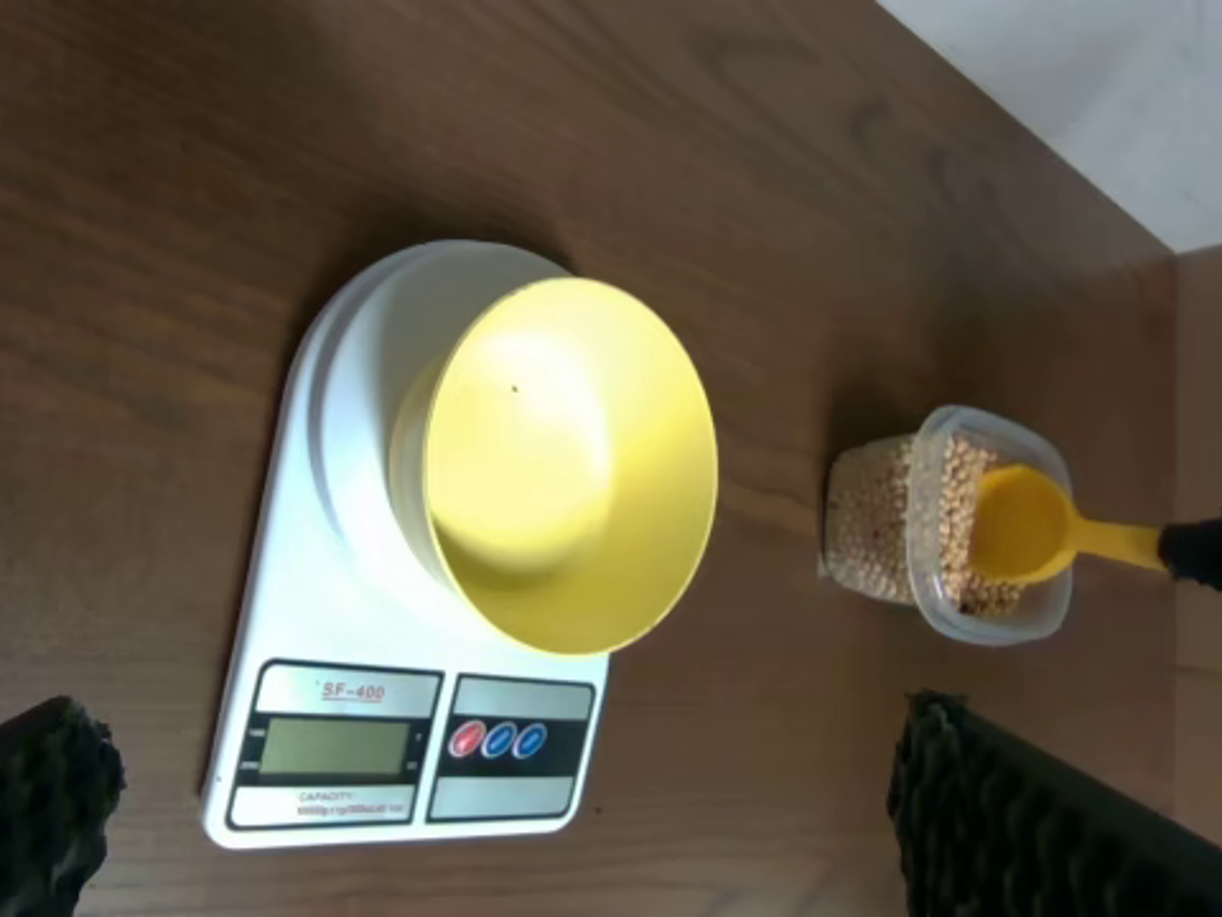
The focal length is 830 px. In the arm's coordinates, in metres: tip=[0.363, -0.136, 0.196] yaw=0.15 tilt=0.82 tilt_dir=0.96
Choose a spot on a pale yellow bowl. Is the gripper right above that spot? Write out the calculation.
Pale yellow bowl: pixel (553, 434)
Going straight down, the gripper lands at: (125, 617)
Error right in the image ≈ 0.133 m
Error up in the image ≈ 0.064 m
Image right, in the arm's axes = (cos(yaw), sin(yaw)) = (cos(0.15), sin(0.15)) = (0.989, 0.149)
Image up, in the arm's axes = (-sin(yaw), cos(yaw)) = (-0.149, 0.989)
Move = error right * image right + error up * image up = 0.133 * (0.989, 0.149) + 0.064 * (-0.149, 0.989) = (0.122, 0.083) m
New position = tip + move = (0.363, -0.136) + (0.122, 0.083) = (0.485, -0.053) m
Length of the move = sqrt(0.122^2 + 0.083^2) = 0.148 m
Lined up (within 0.02 m)? 0.148 >= 0.02, so no
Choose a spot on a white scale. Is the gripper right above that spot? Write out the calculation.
White scale: pixel (408, 729)
Going straight down, the gripper lands at: (125, 617)
Error right in the image ≈ 0.091 m
Error up in the image ≈ -0.042 m
Image right, in the arm's axes = (cos(yaw), sin(yaw)) = (cos(0.15), sin(0.15)) = (0.989, 0.149)
Image up, in the arm's axes = (-sin(yaw), cos(yaw)) = (-0.149, 0.989)
Move = error right * image right + error up * image up = 0.091 * (0.989, 0.149) + (-0.042) * (-0.149, 0.989) = (0.096, -0.028) m
New position = tip + move = (0.363, -0.136) + (0.096, -0.028) = (0.459, -0.164) m
Length of the move = sqrt(0.096^2 + (-0.028)^2) = 0.100 m
Lined up (within 0.02 m)? 0.100 >= 0.02, so no
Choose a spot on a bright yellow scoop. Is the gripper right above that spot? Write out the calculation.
Bright yellow scoop: pixel (1029, 536)
Going straight down, the gripper lands at: (125, 617)
Error right in the image ≈ 0.433 m
Error up in the image ≈ 0.030 m
Image right, in the arm's axes = (cos(yaw), sin(yaw)) = (cos(0.15), sin(0.15)) = (0.989, 0.149)
Image up, in the arm's axes = (-sin(yaw), cos(yaw)) = (-0.149, 0.989)
Move = error right * image right + error up * image up = 0.433 * (0.989, 0.149) + 0.030 * (-0.149, 0.989) = (0.424, 0.094) m
New position = tip + move = (0.363, -0.136) + (0.424, 0.094) = (0.787, -0.042) m
Length of the move = sqrt(0.424^2 + 0.094^2) = 0.434 m
Lined up (within 0.02 m)? 0.434 >= 0.02, so no
